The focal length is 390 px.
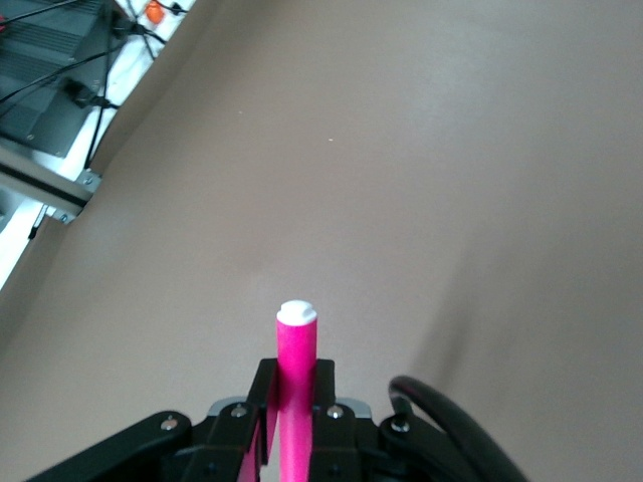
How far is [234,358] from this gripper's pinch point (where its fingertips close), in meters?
0.297

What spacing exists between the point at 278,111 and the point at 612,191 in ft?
1.293

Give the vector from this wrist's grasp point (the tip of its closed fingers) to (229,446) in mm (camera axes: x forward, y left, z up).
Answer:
(-68, 13, 9)

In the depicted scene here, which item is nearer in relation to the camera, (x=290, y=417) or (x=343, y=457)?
(x=343, y=457)

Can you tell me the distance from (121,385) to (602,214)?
1.865 ft

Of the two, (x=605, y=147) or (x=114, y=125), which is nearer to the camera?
(x=605, y=147)

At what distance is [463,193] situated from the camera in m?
0.436

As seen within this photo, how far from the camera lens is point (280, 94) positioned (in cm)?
51.2

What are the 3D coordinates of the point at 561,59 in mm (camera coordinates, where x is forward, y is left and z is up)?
(452, -279, 215)

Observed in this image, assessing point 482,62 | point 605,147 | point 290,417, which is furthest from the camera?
point 482,62

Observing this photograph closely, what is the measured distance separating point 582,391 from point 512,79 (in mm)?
348

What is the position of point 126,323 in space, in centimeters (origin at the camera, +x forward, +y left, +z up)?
(47.1, 24.1, -9.9)

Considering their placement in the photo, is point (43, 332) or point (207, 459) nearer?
point (207, 459)

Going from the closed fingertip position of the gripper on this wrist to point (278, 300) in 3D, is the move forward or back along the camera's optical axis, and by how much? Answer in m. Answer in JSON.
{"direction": "forward", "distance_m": 0.281}

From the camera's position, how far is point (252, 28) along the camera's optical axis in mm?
547

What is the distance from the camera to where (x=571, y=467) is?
355 millimetres

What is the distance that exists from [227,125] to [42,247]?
299mm

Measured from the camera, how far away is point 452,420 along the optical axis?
10.2 cm

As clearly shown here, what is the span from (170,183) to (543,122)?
460mm

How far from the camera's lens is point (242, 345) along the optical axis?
44.0cm

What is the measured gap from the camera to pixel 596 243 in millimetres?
398

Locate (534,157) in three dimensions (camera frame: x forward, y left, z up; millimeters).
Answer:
(431, -235, 95)

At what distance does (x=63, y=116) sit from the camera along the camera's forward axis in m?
0.540

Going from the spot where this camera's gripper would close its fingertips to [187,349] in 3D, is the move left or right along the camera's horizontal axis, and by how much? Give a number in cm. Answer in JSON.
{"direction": "left", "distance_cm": 14.8}

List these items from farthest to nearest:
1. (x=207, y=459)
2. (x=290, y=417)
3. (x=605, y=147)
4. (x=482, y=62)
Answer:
(x=482, y=62) > (x=605, y=147) > (x=290, y=417) > (x=207, y=459)

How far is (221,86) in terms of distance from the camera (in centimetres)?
53.3

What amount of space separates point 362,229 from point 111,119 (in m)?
0.397
